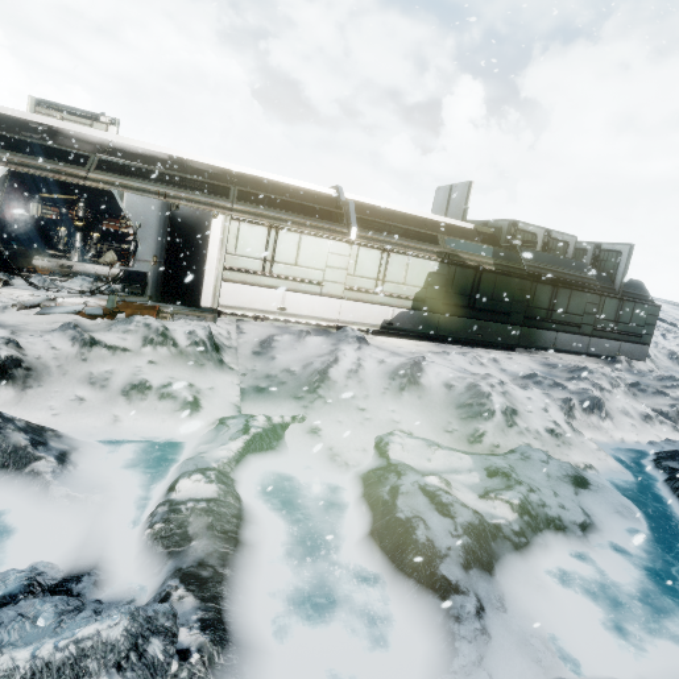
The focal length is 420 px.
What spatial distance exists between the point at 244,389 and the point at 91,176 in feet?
23.8

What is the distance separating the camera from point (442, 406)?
9466 millimetres

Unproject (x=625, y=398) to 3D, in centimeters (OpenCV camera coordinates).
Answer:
(885, 181, 1247)

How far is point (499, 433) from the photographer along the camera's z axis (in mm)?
8835

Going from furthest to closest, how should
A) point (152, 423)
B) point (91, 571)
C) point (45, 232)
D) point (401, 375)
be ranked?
point (45, 232)
point (401, 375)
point (152, 423)
point (91, 571)

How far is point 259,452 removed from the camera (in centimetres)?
701

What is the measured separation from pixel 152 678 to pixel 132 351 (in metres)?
6.32

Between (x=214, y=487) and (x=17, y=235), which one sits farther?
(x=17, y=235)

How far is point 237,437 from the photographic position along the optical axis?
7076 millimetres

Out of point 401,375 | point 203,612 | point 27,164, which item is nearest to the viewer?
point 203,612

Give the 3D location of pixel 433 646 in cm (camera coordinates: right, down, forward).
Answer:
(92, 294, 416)

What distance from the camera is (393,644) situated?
4266 millimetres

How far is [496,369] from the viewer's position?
1316cm

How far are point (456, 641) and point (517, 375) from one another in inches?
393

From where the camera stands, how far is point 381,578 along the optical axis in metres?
4.89

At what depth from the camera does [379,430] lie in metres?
8.37

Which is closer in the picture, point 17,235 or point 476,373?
point 476,373

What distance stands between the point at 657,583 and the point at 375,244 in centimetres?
1062

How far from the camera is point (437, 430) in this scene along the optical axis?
8.75m

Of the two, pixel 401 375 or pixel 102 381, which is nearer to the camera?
pixel 102 381

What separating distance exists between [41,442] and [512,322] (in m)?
14.1

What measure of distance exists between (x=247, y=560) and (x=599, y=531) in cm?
523

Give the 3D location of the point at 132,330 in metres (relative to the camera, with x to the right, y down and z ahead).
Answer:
(-4.16, -0.22, 8.94)
